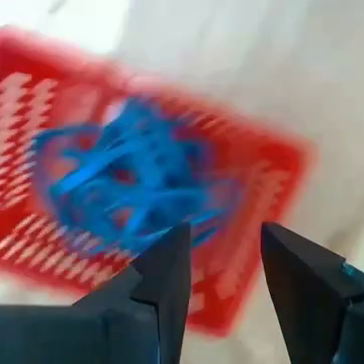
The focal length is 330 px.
Does the hand's line of travel pass the red basket seen at (2, 131) at a distance of 4.9 centimetres or less? Answer in JSON.

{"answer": false}

How far is it, along the gripper's heading, from the fingertips to the red basket seen at (2, 131)? Report lengths in cm. Answer in JSON.

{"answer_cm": 6.6}

